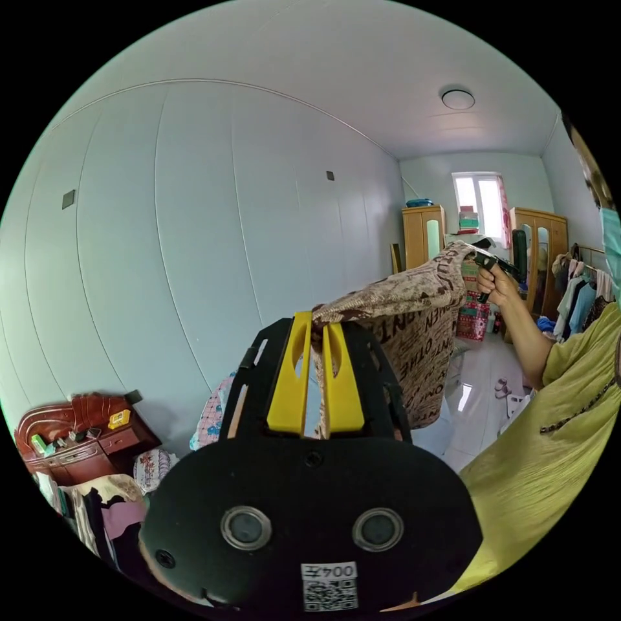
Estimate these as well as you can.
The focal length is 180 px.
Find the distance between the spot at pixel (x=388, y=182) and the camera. The spot at pixel (x=388, y=182) sits about 288.7 centimetres away.
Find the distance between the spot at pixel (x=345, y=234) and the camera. The spot at pixel (x=345, y=234) sits about 228.2 centimetres away.
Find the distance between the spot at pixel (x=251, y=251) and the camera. The spot at pixel (x=251, y=251) sits about 149.7 centimetres away.
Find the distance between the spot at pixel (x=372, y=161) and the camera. The spot at pixel (x=372, y=161) sits about 243.5 centimetres away.
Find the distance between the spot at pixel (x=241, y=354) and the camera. The spot at pixel (x=241, y=354) sits about 161.2 centimetres away.
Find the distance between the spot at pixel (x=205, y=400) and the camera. The spot at pixel (x=205, y=400) sits about 141.9 centimetres away.
